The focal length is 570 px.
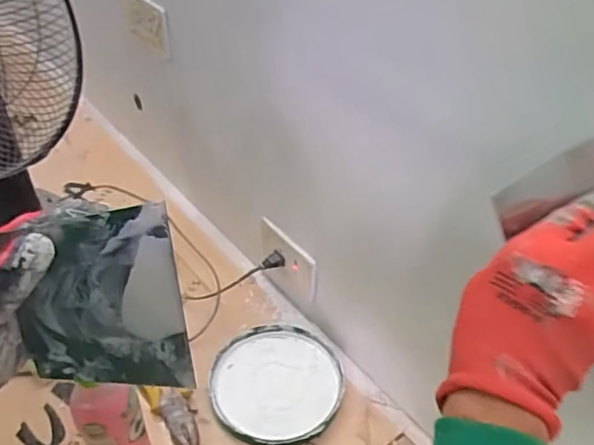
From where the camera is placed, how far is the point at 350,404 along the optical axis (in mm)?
725

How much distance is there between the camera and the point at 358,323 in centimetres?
74.6

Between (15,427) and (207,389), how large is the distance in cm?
23.3

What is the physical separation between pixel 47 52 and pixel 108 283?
429 millimetres

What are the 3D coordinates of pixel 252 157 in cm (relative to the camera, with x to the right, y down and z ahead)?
(-5.9, -8.5, 74.9)

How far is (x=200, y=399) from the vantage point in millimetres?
731

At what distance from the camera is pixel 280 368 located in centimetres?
77.6

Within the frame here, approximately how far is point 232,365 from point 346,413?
16.6cm

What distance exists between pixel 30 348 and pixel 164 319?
88 mm

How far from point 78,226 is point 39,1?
41.3 cm

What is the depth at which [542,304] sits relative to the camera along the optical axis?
0.331 m

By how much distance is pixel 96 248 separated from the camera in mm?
322

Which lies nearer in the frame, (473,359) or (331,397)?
(473,359)

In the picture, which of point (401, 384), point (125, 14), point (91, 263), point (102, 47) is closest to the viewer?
point (91, 263)

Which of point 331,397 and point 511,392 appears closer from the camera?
point 511,392

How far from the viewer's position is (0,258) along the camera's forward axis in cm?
30.7

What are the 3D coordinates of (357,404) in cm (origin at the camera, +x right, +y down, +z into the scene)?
(7.8, 23.3, 72.7)

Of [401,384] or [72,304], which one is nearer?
[72,304]

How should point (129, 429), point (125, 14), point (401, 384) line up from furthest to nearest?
point (125, 14), point (401, 384), point (129, 429)

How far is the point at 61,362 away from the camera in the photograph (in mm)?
368

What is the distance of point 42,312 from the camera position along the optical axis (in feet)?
1.126

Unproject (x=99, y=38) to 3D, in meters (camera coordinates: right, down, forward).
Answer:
(-0.349, -0.327, 1.012)

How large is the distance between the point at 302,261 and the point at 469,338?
17.29 inches
